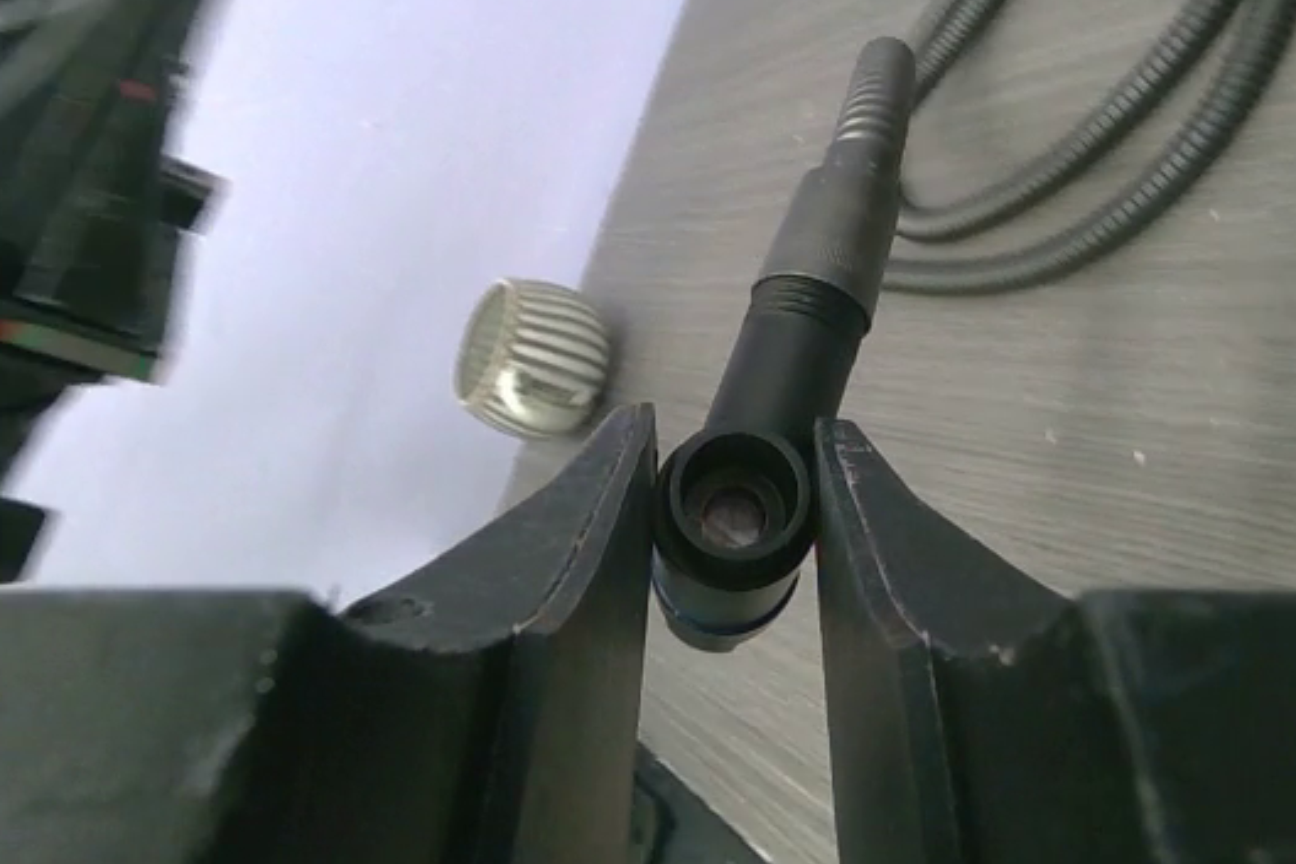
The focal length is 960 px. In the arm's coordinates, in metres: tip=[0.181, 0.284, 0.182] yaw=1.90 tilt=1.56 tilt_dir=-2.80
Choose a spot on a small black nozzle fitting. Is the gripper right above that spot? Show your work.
Small black nozzle fitting: at (740, 519)
Going straight down, the gripper lands at: (734, 448)
Gap right in the image ≈ 0.006 m
Gap up in the image ≈ -0.016 m
Image right, in the arm's axes = (cos(yaw), sin(yaw)) = (cos(1.90), sin(1.90)) = (-0.323, 0.946)
Image up, in the arm's axes = (-sin(yaw), cos(yaw)) = (-0.946, -0.323)
Move = gap right × image right + gap up × image up = 0.006 × (-0.323, 0.946) + (-0.016) × (-0.946, -0.323) = (0.013, 0.011) m
Goal = tip + move = (0.181, 0.284) + (0.013, 0.011) = (0.194, 0.295) m
Distance to move = √(0.013² + 0.011²) = 0.017 m
Lined up (within 0.02 m)? 0.017 < 0.02, so yes
